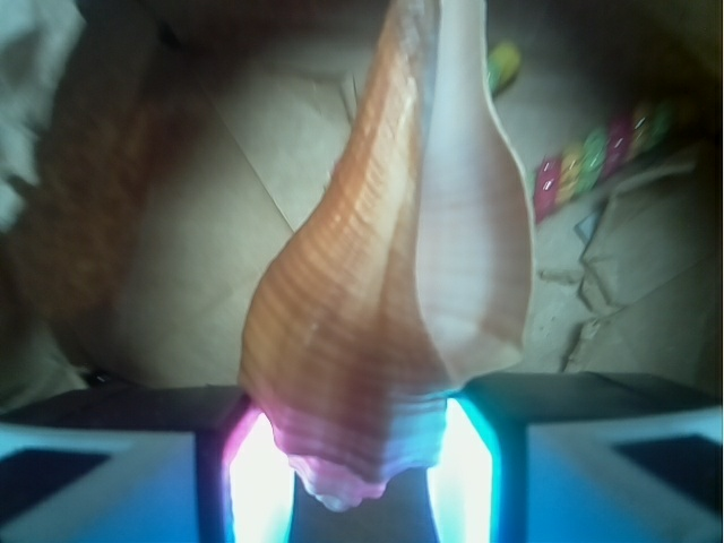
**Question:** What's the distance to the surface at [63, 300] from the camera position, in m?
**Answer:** 0.166 m.

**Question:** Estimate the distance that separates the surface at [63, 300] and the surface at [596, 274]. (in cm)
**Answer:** 22.8 cm.

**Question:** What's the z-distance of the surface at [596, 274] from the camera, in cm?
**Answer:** 13.6 cm.

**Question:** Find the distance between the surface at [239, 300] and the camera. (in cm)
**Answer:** 15.6 cm.

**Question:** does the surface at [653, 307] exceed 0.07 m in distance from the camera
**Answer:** Yep.

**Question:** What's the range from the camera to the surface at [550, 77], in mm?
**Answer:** 140 mm.

